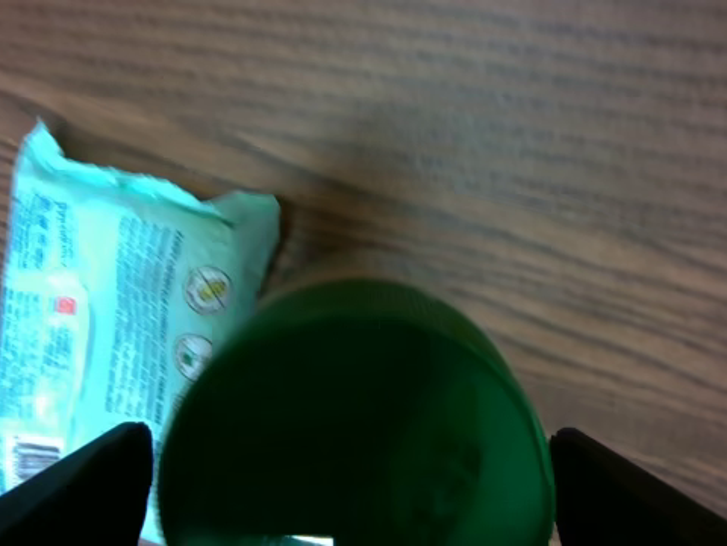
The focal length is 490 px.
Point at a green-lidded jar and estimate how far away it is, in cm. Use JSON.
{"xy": [355, 437], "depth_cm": 7.8}
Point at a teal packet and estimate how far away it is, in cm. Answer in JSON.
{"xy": [137, 260], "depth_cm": 13.5}
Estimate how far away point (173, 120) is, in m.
0.15
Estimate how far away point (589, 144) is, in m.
0.15
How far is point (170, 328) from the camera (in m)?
0.14
